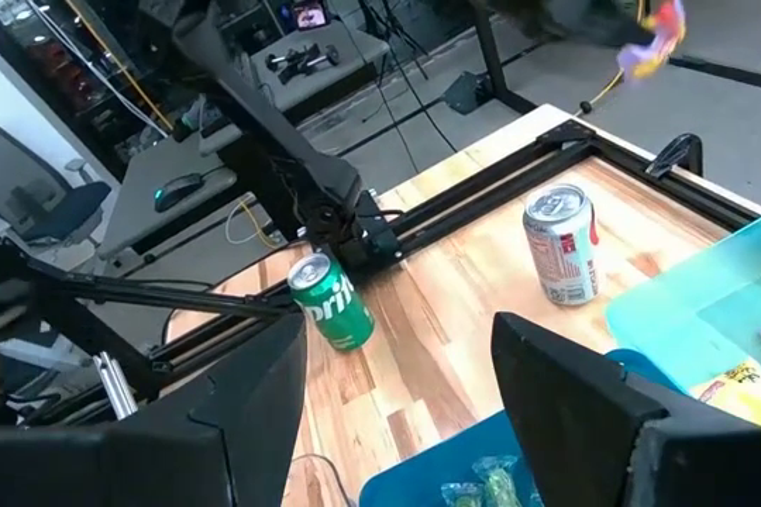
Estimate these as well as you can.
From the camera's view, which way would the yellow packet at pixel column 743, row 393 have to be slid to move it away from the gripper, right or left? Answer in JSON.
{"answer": "right"}
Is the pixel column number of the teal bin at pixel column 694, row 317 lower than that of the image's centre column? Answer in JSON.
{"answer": "no"}
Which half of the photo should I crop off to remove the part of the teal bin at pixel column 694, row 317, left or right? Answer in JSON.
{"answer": "right"}
